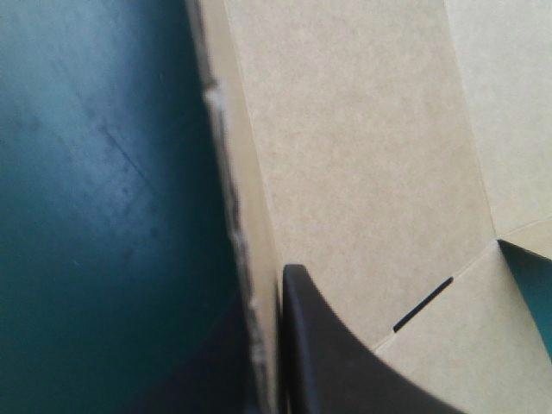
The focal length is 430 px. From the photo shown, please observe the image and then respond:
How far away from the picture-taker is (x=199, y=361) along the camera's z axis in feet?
0.240

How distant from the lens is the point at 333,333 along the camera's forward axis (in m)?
0.082

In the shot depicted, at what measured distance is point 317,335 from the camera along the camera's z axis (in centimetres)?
8.1

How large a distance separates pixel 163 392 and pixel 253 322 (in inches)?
1.00

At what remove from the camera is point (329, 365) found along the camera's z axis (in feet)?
0.232

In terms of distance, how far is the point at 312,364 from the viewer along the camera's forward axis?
7.1cm

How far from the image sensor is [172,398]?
6.2cm

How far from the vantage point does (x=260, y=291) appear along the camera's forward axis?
3.91 inches

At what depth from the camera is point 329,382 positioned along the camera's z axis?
6.5cm

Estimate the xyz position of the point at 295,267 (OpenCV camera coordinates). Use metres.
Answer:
(0.006, 0.022, 0.115)

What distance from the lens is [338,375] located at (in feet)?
0.222

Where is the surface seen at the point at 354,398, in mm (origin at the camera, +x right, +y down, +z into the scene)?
(12, 30, 61)

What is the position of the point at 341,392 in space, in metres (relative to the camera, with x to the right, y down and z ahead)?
(0.010, 0.030, 0.063)
